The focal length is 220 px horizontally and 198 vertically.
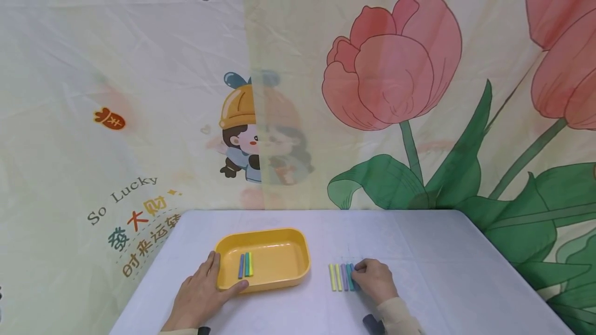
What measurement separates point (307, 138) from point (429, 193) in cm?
47.8

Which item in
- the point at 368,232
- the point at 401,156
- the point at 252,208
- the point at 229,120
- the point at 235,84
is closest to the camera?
the point at 235,84

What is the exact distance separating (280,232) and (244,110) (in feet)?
1.251

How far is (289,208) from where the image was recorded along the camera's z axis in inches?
31.19

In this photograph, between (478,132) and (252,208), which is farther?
(252,208)

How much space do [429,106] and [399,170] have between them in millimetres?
228

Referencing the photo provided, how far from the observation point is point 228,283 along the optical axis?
0.554 m

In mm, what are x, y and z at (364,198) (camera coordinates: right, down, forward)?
(226, 122, 760)

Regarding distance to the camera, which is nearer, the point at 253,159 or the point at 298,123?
the point at 298,123

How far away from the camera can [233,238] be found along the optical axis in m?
0.607

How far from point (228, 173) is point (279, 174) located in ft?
0.538

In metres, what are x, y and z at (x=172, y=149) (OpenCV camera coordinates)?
(-0.353, -0.057, 0.609)

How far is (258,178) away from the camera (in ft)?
2.252

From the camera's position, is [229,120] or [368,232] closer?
[229,120]

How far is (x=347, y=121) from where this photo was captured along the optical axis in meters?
0.552

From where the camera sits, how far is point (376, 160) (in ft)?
2.116

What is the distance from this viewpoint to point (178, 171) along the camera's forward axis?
2.172 feet

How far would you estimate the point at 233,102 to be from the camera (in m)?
0.541

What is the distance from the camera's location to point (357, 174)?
2.244 ft

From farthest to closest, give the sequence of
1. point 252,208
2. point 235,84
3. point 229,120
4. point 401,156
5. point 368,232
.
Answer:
point 252,208, point 368,232, point 401,156, point 229,120, point 235,84

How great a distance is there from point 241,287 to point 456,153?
680 mm

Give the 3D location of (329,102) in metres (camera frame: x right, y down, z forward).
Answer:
(0.070, -0.168, 0.512)

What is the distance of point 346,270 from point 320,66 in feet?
1.852
